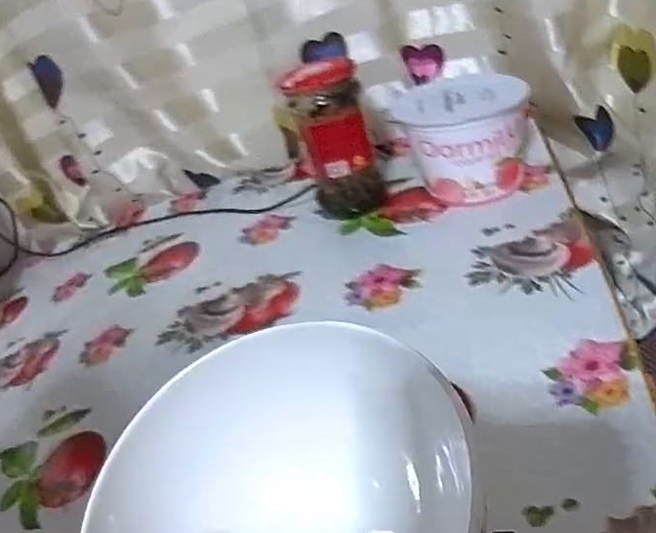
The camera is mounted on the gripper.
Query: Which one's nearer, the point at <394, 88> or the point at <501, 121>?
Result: the point at <501, 121>
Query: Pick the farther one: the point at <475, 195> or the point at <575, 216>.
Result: the point at <475, 195>
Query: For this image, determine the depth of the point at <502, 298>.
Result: 37.9 cm
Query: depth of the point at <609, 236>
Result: 59.5 cm
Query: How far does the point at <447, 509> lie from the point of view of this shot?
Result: 13.4 cm
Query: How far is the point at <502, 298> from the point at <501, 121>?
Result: 15.2 cm
